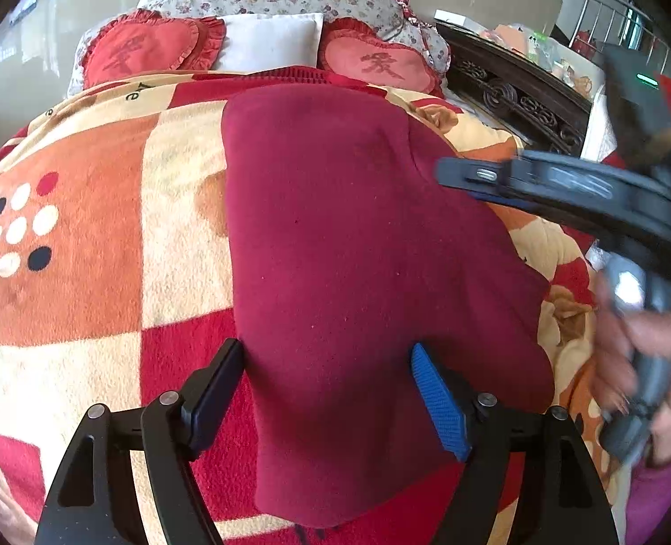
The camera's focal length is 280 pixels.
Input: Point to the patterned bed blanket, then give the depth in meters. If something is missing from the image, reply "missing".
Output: column 108, row 262, 0.151m
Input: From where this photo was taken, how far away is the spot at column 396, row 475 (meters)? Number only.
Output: 0.106
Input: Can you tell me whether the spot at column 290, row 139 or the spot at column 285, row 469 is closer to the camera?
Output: spot at column 285, row 469
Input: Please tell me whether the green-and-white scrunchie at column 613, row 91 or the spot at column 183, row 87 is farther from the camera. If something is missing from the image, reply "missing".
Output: missing
